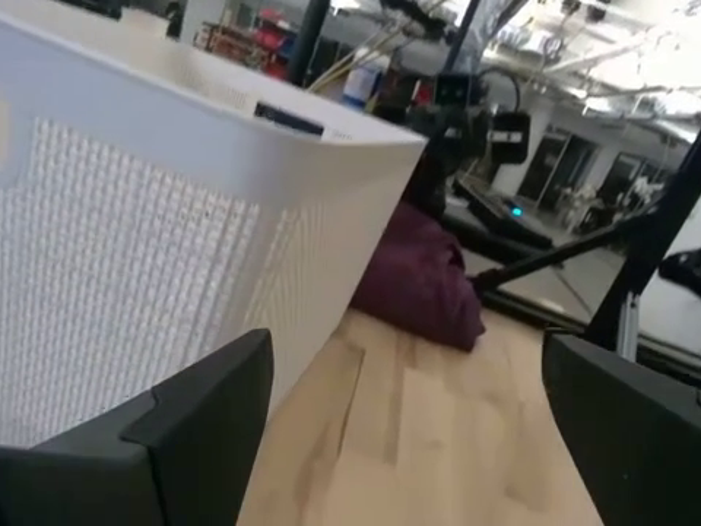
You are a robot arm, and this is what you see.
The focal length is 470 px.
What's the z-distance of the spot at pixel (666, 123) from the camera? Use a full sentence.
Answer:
The z-distance from the camera to the spot at pixel (666, 123) is 4060 mm.
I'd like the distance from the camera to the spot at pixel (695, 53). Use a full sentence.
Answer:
The camera is separated from the spot at pixel (695, 53) by 3944 mm.
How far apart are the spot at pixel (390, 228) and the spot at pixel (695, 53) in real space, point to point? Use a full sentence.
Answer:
A straight line from the spot at pixel (390, 228) to the spot at pixel (695, 53) would be 4795 mm long.
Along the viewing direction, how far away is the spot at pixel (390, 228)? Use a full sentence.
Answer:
Along the camera's viewing axis, the spot at pixel (390, 228) is 575 mm out.
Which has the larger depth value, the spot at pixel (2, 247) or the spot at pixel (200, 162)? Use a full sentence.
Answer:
Given the spot at pixel (2, 247) and the spot at pixel (200, 162), the farther one from the lens is the spot at pixel (2, 247).
